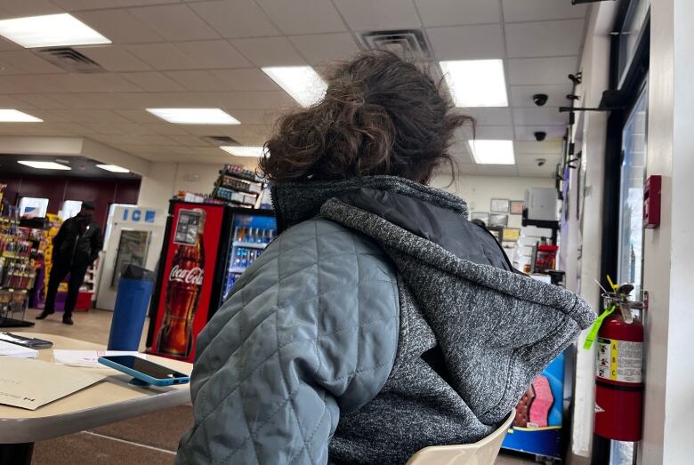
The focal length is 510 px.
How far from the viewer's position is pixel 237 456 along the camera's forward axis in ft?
1.80

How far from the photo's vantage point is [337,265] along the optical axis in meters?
0.65

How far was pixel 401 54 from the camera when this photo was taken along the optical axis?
1046mm

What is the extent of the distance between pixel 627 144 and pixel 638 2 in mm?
670

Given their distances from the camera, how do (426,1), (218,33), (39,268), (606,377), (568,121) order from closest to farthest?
(606,377) < (426,1) < (218,33) < (568,121) < (39,268)

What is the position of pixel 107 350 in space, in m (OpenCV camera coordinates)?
(-0.61, 0.30, 1.29)

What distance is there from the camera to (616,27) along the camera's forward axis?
2.93 meters

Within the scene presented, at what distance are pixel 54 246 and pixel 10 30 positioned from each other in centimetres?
247

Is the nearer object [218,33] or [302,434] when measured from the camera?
[302,434]

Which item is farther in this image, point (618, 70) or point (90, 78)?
point (90, 78)

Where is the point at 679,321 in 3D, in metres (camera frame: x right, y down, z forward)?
(0.74, 0.20, 1.13)

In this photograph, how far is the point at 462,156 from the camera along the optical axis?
732 centimetres

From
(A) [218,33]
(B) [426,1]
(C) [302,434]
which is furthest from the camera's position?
(A) [218,33]

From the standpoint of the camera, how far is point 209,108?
22.2 ft

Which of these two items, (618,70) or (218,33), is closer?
(618,70)

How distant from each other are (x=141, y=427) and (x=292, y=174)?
2.51 meters

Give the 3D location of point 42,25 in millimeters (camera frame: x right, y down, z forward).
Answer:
(-2951, -2008, 4918)

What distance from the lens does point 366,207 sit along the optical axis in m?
0.71

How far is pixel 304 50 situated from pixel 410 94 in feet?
13.7

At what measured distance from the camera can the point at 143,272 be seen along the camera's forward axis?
2.03 metres

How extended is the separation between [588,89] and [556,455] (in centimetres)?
221

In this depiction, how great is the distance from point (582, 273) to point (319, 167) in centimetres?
224

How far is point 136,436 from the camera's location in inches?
104
